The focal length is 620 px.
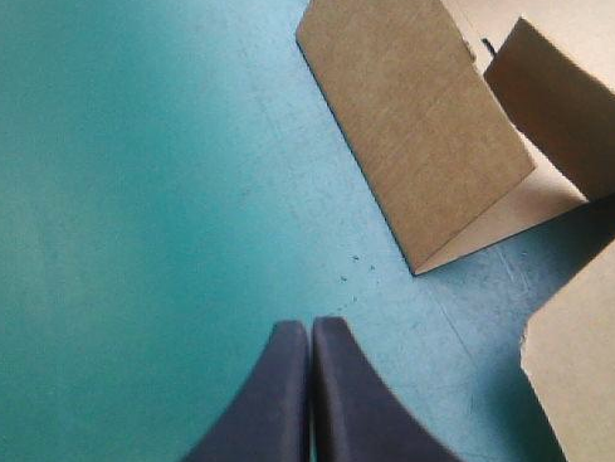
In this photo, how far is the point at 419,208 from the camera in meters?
0.324

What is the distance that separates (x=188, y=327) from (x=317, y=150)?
0.127m

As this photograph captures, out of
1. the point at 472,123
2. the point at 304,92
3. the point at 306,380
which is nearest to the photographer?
the point at 306,380

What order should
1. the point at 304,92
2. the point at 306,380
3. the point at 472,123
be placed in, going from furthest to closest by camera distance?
the point at 304,92 > the point at 472,123 > the point at 306,380

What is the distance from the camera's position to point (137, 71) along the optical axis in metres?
0.407

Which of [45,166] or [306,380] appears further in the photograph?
[45,166]

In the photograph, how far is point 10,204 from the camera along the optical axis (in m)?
0.386

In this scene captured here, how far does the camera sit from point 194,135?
0.385 metres

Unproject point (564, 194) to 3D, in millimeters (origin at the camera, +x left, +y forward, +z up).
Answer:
(-140, 341, 20)

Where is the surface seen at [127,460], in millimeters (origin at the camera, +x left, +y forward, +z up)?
(92, 327, -117)

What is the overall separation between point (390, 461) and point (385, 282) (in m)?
0.268

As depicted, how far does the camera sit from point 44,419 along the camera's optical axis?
13.36 inches

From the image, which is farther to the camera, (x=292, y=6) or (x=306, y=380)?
(x=292, y=6)

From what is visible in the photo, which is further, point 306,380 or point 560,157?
point 560,157

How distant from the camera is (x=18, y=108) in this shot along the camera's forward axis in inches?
16.11

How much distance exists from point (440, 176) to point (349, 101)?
8.5 cm

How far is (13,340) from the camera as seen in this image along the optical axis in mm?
356

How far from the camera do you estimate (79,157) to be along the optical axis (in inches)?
15.37

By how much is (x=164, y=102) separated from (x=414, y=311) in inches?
8.07

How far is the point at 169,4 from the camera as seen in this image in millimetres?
422

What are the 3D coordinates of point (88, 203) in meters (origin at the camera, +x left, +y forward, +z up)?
(0.133, 0.379, 0.017)

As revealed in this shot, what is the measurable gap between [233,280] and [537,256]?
165 mm

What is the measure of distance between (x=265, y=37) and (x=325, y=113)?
72mm
